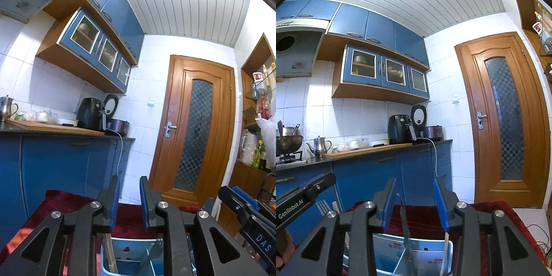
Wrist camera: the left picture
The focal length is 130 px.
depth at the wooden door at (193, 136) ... 134.2 centimetres
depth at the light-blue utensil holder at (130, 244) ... 13.5 centimetres
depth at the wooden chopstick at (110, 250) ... 11.6 centimetres
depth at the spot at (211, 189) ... 124.3 centimetres
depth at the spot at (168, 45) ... 144.9 centimetres
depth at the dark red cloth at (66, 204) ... 31.4 centimetres
